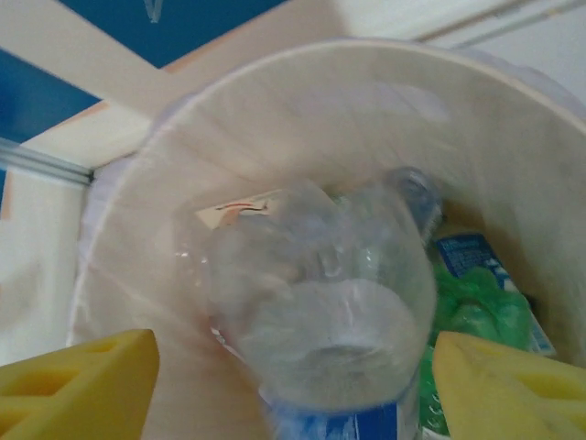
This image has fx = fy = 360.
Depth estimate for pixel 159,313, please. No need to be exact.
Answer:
About 24 cm.
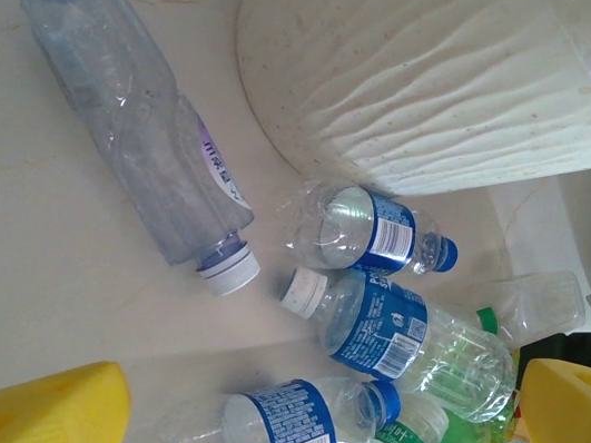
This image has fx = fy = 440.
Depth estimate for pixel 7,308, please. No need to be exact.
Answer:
About 22 cm.
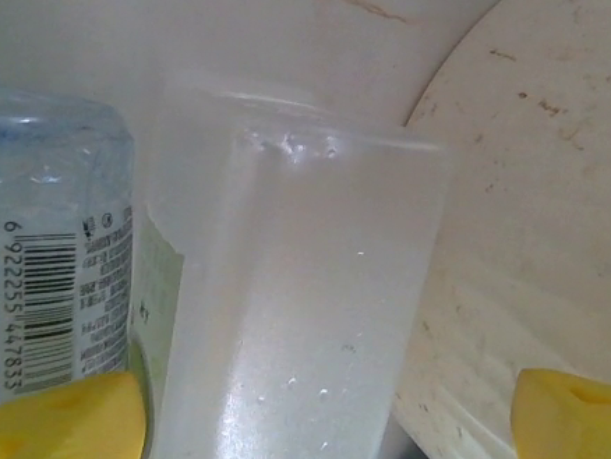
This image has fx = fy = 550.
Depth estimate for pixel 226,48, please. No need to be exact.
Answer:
About 14 cm.
